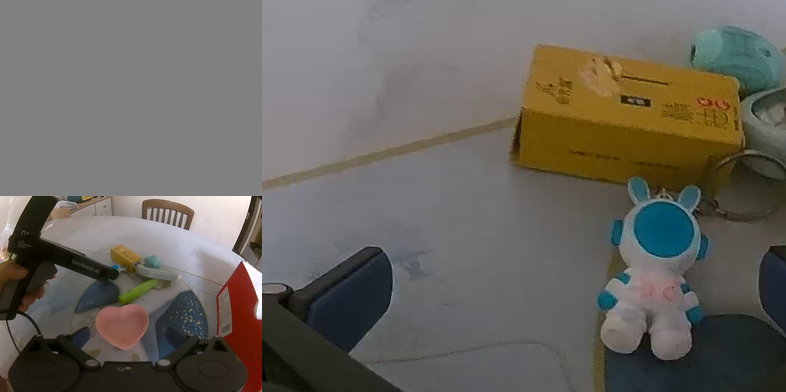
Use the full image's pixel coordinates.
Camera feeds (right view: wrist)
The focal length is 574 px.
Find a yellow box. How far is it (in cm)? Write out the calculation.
Location: (622, 119)
Edges: (521, 104), (743, 141)
Apparent size = sqrt((743 - 521)**2 + (141 - 104)**2) = 225 px
Physical size ~ 7.2 cm
Distance from the camera = focal length * physical size / apparent size = 574 * 7.2 / 225 = 18.4 cm
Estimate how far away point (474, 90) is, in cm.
22.3
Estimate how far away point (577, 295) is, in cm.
17.3
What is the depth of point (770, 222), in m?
0.194
